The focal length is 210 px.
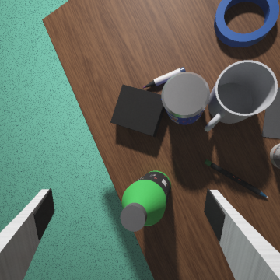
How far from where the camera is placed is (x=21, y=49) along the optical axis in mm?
1308

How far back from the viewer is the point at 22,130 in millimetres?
1288

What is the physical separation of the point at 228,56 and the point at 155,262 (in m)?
0.45

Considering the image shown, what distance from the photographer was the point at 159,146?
1.459 feet

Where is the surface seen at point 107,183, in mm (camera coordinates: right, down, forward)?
(-185, 244, 1160)

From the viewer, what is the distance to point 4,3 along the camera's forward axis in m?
1.35

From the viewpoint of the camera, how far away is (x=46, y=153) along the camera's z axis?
4.087ft

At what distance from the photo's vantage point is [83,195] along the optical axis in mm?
1187

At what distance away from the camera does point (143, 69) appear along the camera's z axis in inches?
17.98

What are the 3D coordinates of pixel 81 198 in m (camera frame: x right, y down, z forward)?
(-0.341, 0.343, 1.189)

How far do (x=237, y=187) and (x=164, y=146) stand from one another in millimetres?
161

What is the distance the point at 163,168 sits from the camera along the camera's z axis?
441 mm

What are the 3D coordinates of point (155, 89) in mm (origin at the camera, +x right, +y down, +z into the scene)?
(33, -108, 450)

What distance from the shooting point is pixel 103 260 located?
1150 mm
